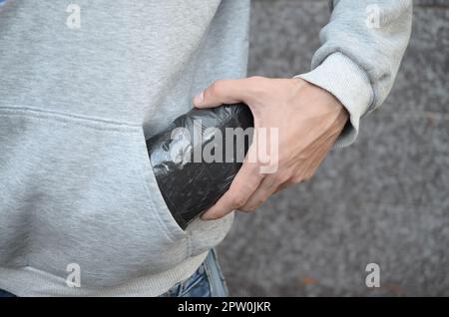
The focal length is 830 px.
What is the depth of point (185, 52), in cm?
77.9
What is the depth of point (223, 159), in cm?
79.0
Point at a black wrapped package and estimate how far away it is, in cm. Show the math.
Pixel: (200, 158)
Opposite edges: (168, 206), (235, 104)
Span in the image = √((235 - 168)² + (206 - 104)²) = 122 px
True span ≈ 11.6 cm
Depth = focal length × true span / span in the image = 830 × 11.6 / 122 = 78.9 cm
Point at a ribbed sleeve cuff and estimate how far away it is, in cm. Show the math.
Pixel: (344, 90)
Opposite edges: (330, 55), (356, 138)
Span in the image = √((356 - 330)² + (138 - 55)²) = 87 px
True span ≈ 8.3 cm
Depth = focal length × true span / span in the image = 830 × 8.3 / 87 = 79.2 cm
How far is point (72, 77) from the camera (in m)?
0.749
